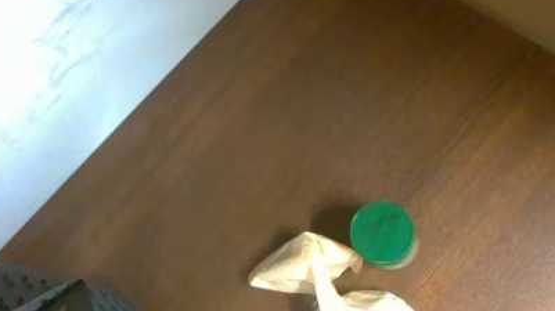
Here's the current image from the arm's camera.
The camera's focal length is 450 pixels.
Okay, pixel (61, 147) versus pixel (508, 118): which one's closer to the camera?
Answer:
pixel (508, 118)
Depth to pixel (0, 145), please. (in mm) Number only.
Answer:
625
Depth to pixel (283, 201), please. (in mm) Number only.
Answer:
596
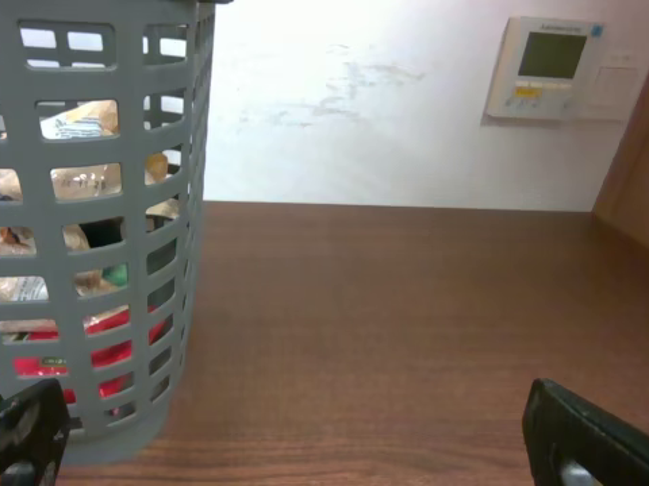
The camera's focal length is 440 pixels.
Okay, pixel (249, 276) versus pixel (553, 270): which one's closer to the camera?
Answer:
pixel (249, 276)
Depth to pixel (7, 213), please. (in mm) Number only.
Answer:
155
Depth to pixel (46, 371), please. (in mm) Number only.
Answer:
207
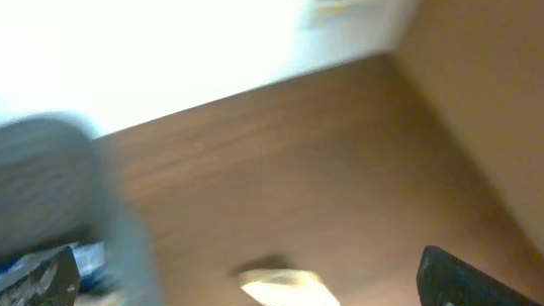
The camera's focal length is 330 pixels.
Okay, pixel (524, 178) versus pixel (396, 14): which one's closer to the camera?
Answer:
pixel (524, 178)
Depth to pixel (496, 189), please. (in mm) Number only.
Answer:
602
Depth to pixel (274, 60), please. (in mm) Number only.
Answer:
630
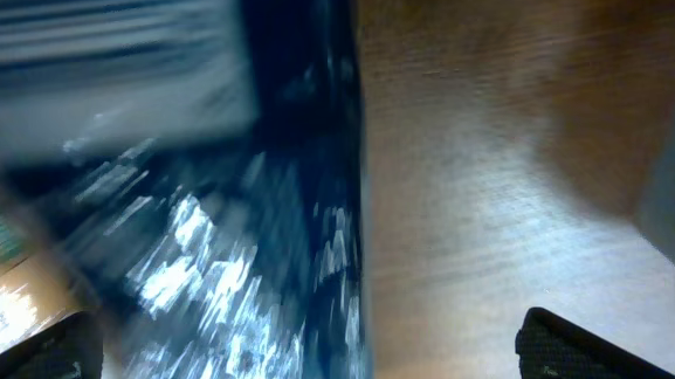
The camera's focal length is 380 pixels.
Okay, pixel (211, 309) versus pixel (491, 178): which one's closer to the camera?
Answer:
pixel (491, 178)
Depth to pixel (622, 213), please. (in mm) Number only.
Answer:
156
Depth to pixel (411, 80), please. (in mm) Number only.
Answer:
116
